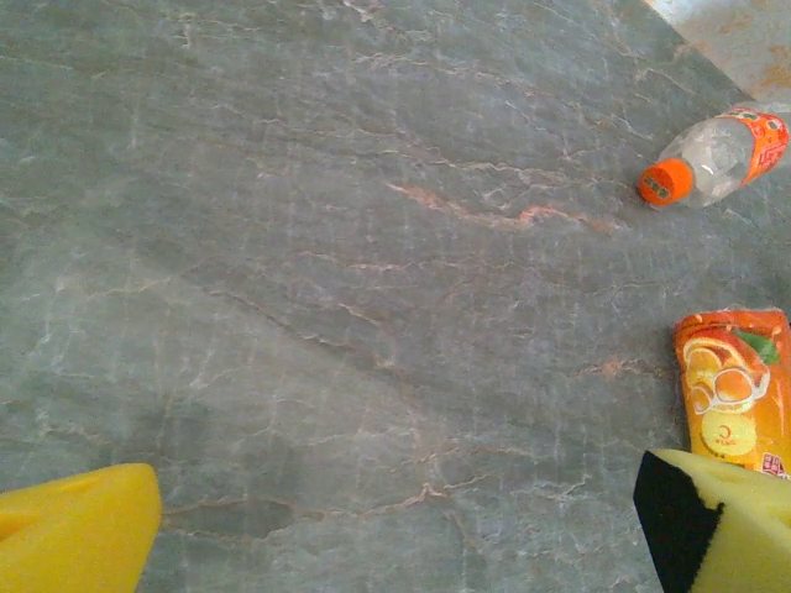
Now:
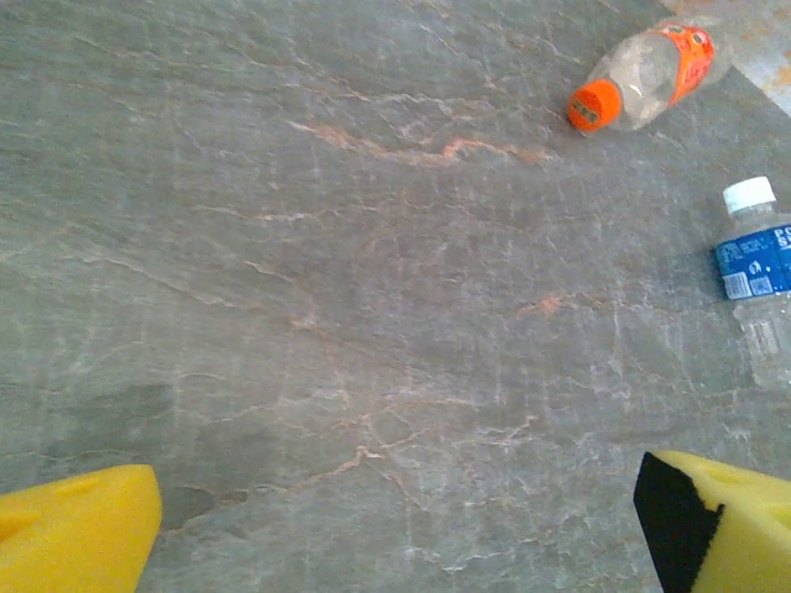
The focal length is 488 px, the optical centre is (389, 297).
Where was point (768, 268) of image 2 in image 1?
out of view
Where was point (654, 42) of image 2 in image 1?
[728, 127]
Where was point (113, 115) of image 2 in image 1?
[244, 171]
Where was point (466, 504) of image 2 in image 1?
[519, 553]
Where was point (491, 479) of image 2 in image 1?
[545, 532]
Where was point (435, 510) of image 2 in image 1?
[490, 555]
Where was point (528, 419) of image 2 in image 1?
[584, 477]
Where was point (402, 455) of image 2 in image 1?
[463, 496]
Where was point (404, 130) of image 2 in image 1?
[486, 195]
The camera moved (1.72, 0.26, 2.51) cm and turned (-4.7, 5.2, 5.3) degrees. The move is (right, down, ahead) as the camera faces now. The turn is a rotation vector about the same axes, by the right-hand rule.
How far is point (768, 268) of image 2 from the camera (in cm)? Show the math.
In image 1: out of view, so can't triangulate
Depth by eye ≈ 35.3 cm
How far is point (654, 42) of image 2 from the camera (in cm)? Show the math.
In image 1: (728, 127)
Lens distortion: small
Without the rotation = (728, 127) rotated by (4.7, -5.2, -5.3) degrees = (658, 63)
Disparity in y = 63 - 42 = 21 px
Pixels from centre = 63 - 297 = -234 px
Depth = (focal length × move down - pixels from centre × move ahead) / disparity = (488 × 0.26 - (-234) × 2.51) / 21 = (126.88 - (-587.34)) / 21 = 714.22 / 21 = 34.0 cm
